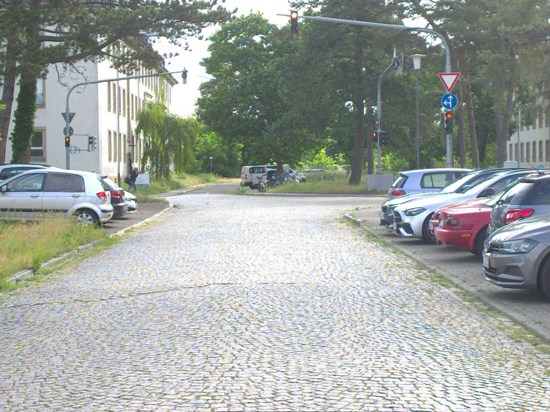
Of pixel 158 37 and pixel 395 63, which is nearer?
pixel 158 37

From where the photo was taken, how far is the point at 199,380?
329 inches

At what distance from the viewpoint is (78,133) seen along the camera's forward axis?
67.6m

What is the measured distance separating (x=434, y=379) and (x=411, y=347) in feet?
5.20

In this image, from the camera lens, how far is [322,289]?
1457cm

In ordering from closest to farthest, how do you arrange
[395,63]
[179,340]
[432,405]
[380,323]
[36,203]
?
[432,405] → [179,340] → [380,323] → [36,203] → [395,63]

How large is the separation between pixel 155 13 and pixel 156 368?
36.3 m

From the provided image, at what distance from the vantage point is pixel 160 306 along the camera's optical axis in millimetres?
12931

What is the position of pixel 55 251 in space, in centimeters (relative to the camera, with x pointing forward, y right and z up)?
(1977, -368, -76)

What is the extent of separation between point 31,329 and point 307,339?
282cm

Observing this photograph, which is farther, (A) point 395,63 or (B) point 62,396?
(A) point 395,63

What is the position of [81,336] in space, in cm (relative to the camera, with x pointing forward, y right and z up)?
(1076, -176, -118)

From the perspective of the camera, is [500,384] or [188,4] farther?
[188,4]

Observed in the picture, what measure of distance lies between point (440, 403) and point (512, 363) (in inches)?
79.8

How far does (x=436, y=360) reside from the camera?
933 cm

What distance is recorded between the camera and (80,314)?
1237 centimetres

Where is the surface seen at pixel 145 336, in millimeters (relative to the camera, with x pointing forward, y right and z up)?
(10617, -1168, -1168)

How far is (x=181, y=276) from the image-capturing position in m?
16.5

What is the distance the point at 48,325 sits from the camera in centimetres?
1165

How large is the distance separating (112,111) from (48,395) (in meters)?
71.0

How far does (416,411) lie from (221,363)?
2.26 metres

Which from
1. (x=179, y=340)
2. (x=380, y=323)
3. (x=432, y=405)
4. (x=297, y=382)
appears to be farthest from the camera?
(x=380, y=323)

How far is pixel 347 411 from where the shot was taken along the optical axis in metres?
7.34
